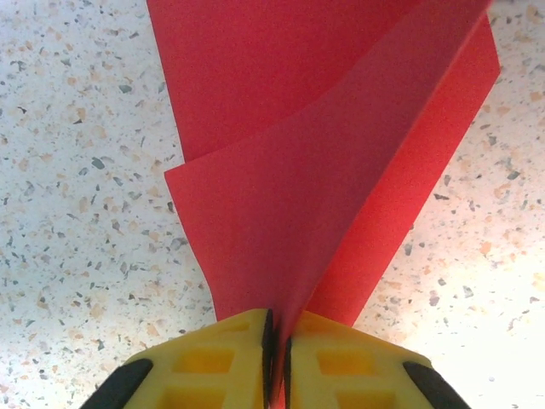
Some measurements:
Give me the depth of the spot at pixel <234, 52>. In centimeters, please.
10.3 cm
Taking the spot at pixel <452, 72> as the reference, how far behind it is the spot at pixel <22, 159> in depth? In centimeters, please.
2.1 cm
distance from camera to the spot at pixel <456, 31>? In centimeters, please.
9.2 cm
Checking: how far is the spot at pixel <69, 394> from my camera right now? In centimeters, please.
11.3 cm
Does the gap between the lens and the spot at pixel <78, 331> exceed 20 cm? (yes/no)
no
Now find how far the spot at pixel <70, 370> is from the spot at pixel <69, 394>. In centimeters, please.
0.9 cm
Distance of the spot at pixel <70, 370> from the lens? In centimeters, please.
11.2 cm
